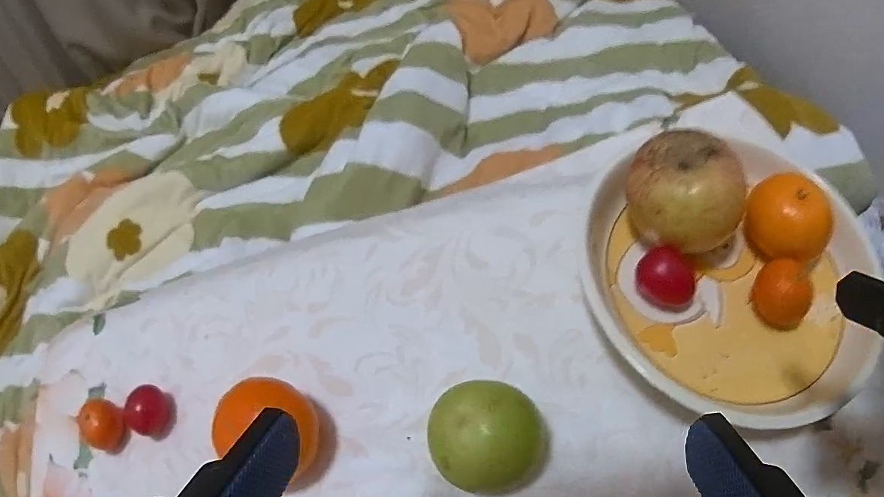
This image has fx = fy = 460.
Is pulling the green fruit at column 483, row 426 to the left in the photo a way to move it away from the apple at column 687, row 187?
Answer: Yes.
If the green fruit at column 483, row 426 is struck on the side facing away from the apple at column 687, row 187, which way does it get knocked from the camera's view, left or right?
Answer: Right.
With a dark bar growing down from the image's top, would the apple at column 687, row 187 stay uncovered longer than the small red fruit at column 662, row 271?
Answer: No.
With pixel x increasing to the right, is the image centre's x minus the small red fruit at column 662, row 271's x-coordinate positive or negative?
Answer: Negative.
